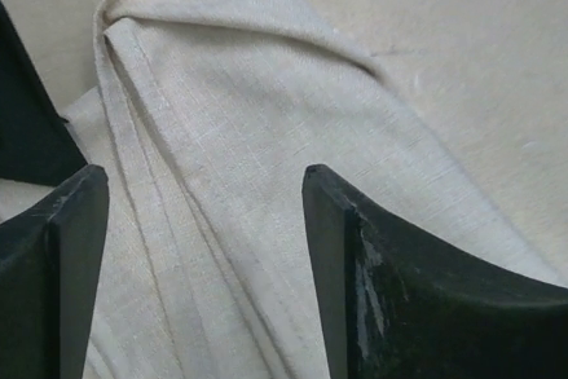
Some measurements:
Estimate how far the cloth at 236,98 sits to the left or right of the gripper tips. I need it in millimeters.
right: 11 mm
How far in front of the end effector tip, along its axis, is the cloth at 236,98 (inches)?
roughly 2.5 in
